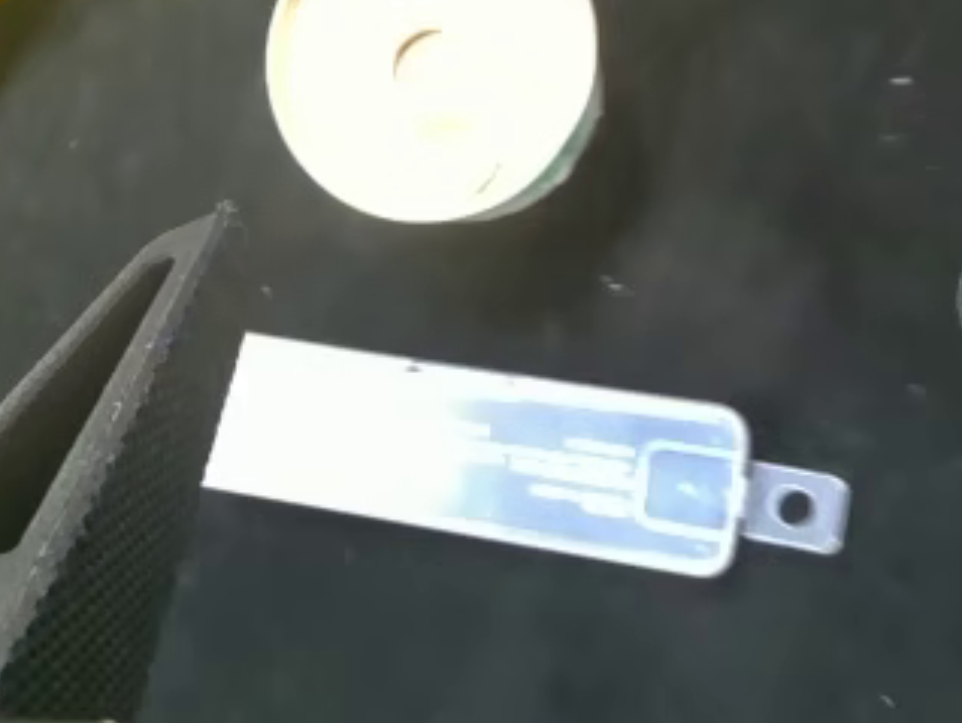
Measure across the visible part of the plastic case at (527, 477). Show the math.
Actual span ≈ 3.5 cm
Endpoints: (517, 542), (544, 381)
Apparent span = sqrt((544 - 517)^2 + (542 - 381)^2) = 163 px
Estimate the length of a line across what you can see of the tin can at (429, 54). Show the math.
Actual span ≈ 6.5 cm
Endpoints: (270, 54), (597, 54)
Apparent span = 597 - 270 = 327 px
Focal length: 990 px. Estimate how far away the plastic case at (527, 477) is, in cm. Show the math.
Depth = focal length * actual span / apparent span = 990 * 3.5 / 163 = 21.3 cm
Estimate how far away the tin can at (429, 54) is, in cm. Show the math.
Depth = focal length * actual span / apparent span = 990 * 6.5 / 327 = 19.7 cm
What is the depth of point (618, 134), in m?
0.219
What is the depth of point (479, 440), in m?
0.212
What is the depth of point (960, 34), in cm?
20.7
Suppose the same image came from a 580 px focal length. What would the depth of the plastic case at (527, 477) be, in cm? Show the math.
Depth = focal length * actual span / apparent span = 580 * 3.5 / 163 = 12.5 cm
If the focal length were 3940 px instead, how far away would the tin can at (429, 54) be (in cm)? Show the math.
Depth = focal length * actual span / apparent span = 3940 * 6.5 / 327 = 78.3 cm
